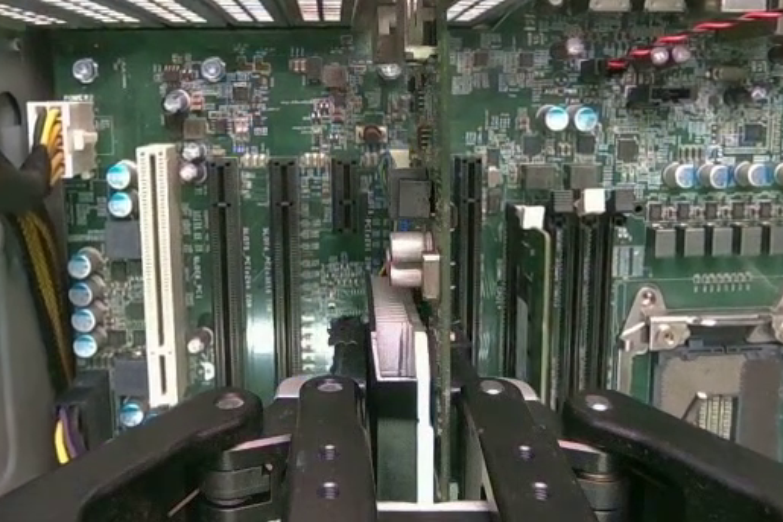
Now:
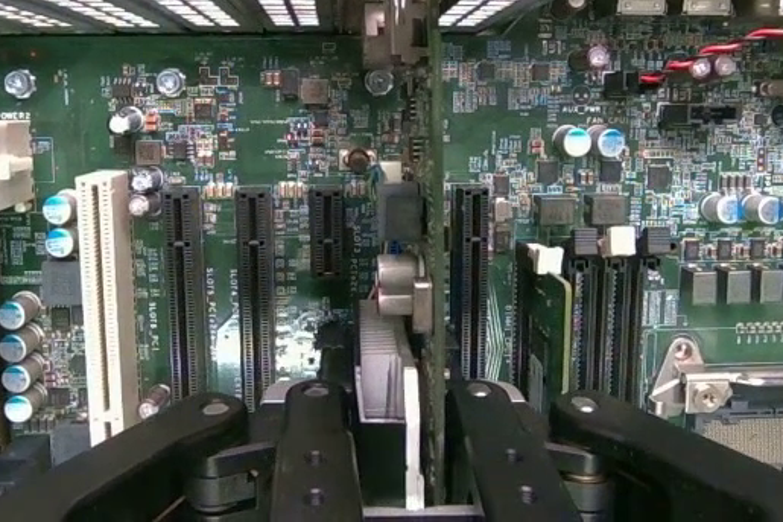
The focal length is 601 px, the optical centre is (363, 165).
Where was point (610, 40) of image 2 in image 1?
[586, 32]
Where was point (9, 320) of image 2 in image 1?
[78, 270]
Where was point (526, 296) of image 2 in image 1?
[514, 249]
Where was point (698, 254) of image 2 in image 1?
[661, 216]
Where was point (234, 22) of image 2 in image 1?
[271, 18]
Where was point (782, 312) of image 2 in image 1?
[732, 265]
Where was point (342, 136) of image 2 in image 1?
[358, 114]
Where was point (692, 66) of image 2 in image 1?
[652, 54]
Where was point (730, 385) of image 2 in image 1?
[687, 327]
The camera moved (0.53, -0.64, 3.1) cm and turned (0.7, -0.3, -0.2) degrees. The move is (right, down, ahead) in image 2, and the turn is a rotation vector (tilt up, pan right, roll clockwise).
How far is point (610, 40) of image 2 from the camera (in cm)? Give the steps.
Same point in image 1: (586, 32)
Lens distortion: small
Corrected for the turn = (586, 32) rotated by (-0.7, 0.3, 0.2) degrees = (589, 40)
Parallax in x = 589 − 610 = -21 px
Pixels from centre = 589 − 363 = 226 px
Depth = (focal length × move right − pixels from centre × move ahead) ÷ parallax = (601 × 0.53 − 226 × 3.1) ÷ (-21) = (318.53 − 700.6) ÷ (-21) = -382.07 ÷ (-21) = 18.2 cm
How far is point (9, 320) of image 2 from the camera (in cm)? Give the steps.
Same point in image 1: (78, 270)
Lens distortion: small
Corrected for the turn = (78, 270) rotated by (-0.7, 0.3, 0.2) degrees = (81, 276)
Parallax in x = 81 − 9 = 72 px
Pixels from centre = 81 − 363 = -282 px
Depth = (focal length × move right − pixels from centre × move ahead) ÷ parallax = (601 × 0.53 − (-282) × 3.1) ÷ 72 = (318.53 − (-874.2)) ÷ 72 = 1192.73 ÷ 72 = 16.6 cm
